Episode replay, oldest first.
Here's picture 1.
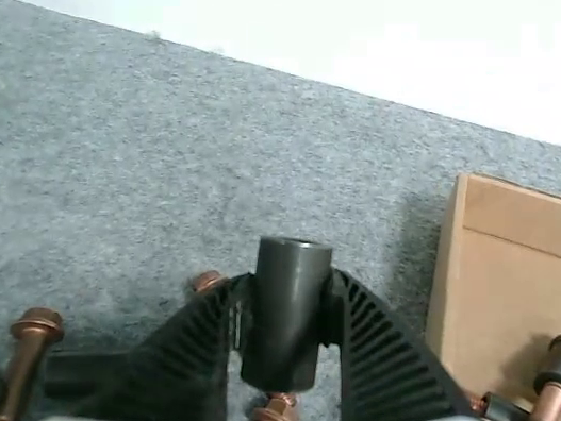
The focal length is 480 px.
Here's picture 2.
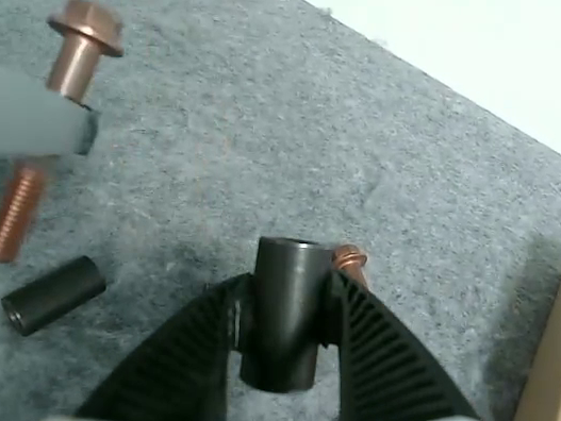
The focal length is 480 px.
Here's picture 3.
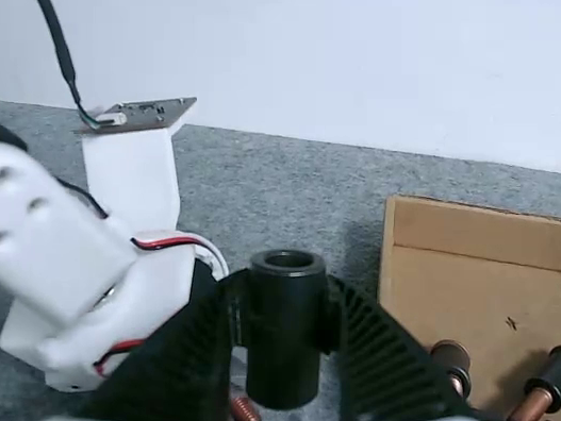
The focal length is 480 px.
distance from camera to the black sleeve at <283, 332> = 12 centimetres
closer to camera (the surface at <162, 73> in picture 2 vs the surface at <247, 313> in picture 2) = The surface at <247, 313> in picture 2
